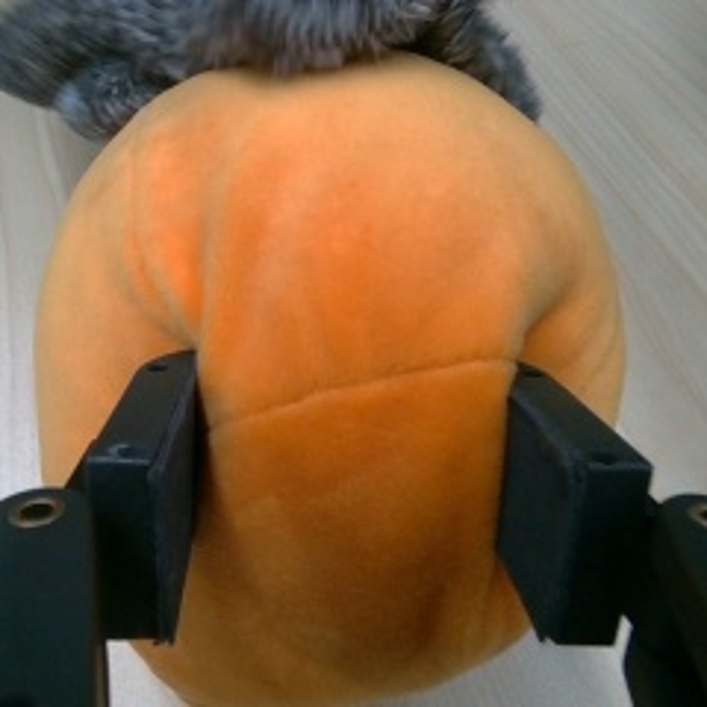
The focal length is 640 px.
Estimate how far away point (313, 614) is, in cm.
8.5
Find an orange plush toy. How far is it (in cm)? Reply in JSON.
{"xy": [331, 228], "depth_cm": 8.1}
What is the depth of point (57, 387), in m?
0.104
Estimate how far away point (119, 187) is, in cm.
9.6
